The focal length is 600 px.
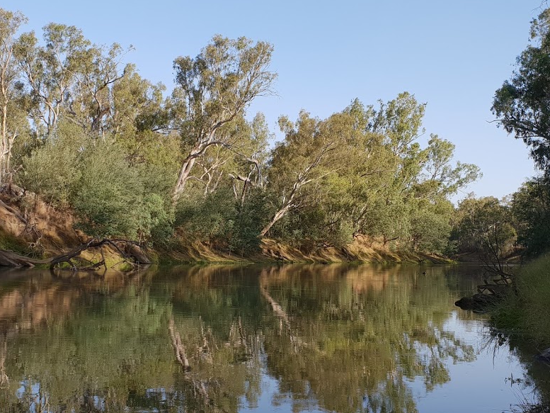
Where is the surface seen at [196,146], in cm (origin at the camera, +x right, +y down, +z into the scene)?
(-674, -509, 5159)

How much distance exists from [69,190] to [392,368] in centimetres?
3489

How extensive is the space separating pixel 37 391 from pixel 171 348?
3.89 metres

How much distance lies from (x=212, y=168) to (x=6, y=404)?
56.4m

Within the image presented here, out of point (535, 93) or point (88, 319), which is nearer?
point (88, 319)

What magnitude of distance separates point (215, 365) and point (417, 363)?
151 inches

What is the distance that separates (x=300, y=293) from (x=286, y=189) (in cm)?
3832

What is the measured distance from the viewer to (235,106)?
169 ft

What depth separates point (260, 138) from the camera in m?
74.8

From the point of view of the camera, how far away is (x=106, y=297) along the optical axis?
67.2 feet

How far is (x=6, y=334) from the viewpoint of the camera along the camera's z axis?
1234 cm

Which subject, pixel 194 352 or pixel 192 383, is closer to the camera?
pixel 192 383

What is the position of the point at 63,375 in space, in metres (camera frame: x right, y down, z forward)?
(-3.25, 2.58, 9.08)

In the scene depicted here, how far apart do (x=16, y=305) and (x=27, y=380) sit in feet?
30.3

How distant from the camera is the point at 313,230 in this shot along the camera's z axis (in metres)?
67.8

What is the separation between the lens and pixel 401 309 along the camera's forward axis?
66.9ft

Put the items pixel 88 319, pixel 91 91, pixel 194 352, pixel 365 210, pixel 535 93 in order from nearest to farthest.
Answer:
pixel 194 352 < pixel 88 319 < pixel 535 93 < pixel 91 91 < pixel 365 210

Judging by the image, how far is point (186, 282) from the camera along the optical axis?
2953 centimetres

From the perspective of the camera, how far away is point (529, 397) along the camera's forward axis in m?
8.68

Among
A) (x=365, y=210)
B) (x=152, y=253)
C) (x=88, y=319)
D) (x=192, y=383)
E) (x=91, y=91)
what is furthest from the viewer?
(x=365, y=210)

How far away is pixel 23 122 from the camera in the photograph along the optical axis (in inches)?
2121

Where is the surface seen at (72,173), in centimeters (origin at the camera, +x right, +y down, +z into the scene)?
(-1361, -223, 4029)
